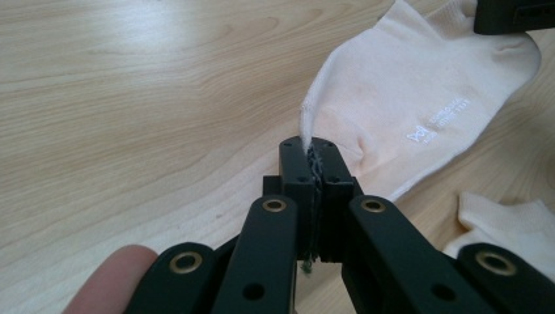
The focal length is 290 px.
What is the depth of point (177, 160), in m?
0.152
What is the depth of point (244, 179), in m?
0.156
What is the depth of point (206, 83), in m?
0.184
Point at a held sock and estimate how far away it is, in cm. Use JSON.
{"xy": [407, 110], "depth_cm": 15.1}
